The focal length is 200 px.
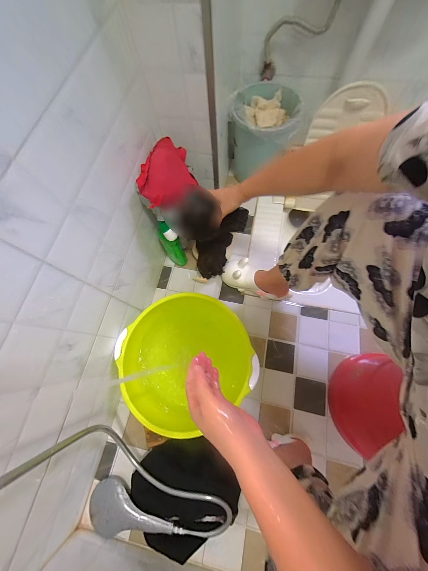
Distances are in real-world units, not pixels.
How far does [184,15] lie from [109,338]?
28.83 inches

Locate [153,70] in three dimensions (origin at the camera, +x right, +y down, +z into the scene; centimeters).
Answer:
(-14.7, -51.8, 49.0)

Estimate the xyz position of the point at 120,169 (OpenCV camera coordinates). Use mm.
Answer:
(-221, -273, 478)

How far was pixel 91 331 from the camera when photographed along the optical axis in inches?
18.29

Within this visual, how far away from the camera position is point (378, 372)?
53.0 centimetres

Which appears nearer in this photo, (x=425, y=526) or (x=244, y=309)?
(x=425, y=526)

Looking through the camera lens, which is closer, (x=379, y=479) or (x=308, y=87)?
(x=379, y=479)

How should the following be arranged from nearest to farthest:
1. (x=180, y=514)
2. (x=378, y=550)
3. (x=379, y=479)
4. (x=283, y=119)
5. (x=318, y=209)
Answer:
(x=378, y=550), (x=379, y=479), (x=318, y=209), (x=180, y=514), (x=283, y=119)

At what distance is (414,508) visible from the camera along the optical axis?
0.847ft

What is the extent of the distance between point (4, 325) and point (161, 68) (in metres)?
0.630

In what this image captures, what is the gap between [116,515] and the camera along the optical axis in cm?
54.4

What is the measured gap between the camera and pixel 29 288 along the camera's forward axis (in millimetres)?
322

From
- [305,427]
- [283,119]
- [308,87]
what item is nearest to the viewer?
[305,427]

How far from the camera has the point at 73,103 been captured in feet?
1.078

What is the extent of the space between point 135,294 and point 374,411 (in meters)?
0.730

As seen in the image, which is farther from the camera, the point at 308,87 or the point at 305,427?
the point at 308,87

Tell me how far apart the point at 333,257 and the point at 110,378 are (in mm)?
653

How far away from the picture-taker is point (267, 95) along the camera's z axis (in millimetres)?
756

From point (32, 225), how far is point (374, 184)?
50.1cm

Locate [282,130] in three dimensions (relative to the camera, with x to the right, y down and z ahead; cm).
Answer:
(22.3, -50.2, 65.7)

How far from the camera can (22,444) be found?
35.1 cm

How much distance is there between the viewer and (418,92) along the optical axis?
29.65 inches

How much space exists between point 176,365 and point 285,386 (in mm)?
357
